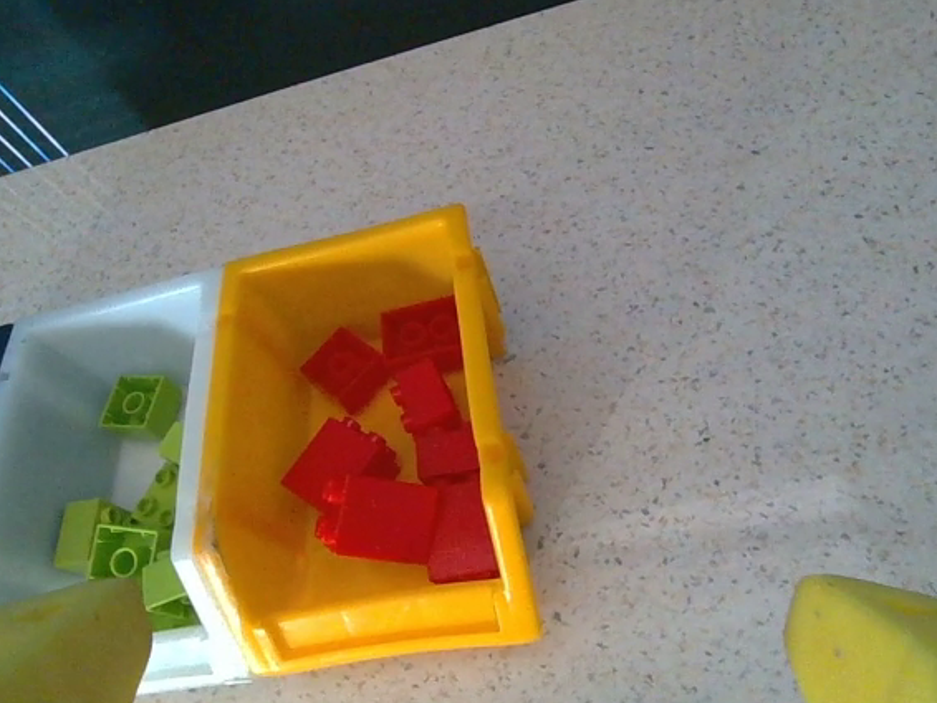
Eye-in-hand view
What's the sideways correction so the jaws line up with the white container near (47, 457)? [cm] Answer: left: 20.6 cm
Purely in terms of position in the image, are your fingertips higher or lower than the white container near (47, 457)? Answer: lower
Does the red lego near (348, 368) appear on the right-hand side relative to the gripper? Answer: no
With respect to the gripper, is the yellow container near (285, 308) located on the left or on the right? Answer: left
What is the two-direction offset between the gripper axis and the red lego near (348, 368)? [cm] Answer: left: 5.8 cm, down: 7.2 cm
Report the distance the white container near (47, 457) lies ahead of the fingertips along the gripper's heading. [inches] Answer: 7.8 in
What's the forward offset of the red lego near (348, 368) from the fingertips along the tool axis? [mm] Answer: 231 mm
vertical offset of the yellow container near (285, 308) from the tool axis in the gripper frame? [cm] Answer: down: 4.2 cm
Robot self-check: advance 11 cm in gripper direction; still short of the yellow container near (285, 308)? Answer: yes
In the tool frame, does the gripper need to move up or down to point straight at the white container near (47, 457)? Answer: down
